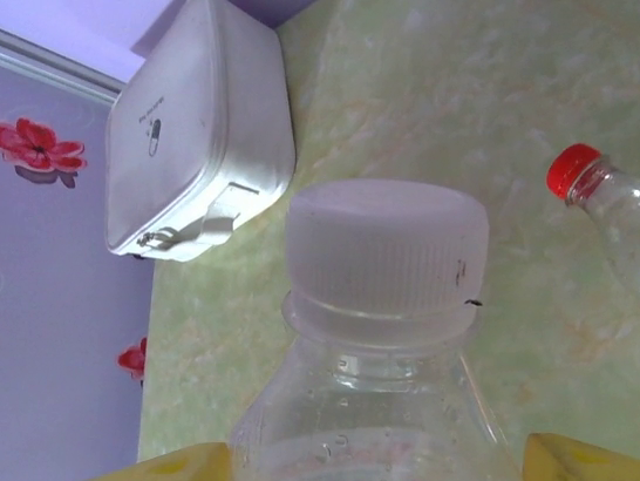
Would the red-capped bottle at pixel (632, 214) sit on the left once the photo is rotated through 180 degrees? Answer in JSON. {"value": "yes"}
If this image were displayed mirrored, would the red-capped bottle at pixel (632, 214) show up on the right or left half? Answer in JSON. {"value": "left"}
